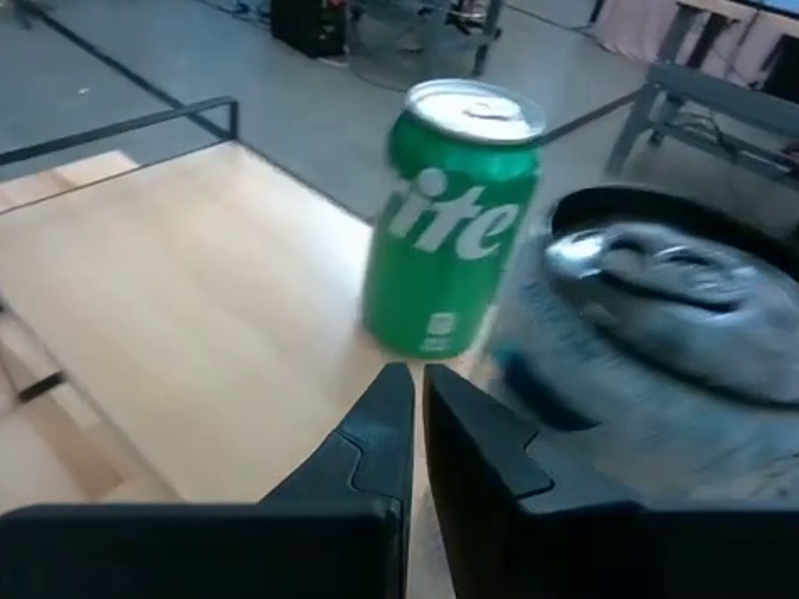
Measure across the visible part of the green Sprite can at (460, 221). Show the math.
True size ≈ 5.5 cm
Edge pixels: (383, 209), (516, 230)
Apparent size = sqrt((516 - 383)^2 + (230 - 209)^2) = 135 px
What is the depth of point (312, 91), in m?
2.838
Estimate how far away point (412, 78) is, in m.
3.092
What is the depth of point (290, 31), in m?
3.183
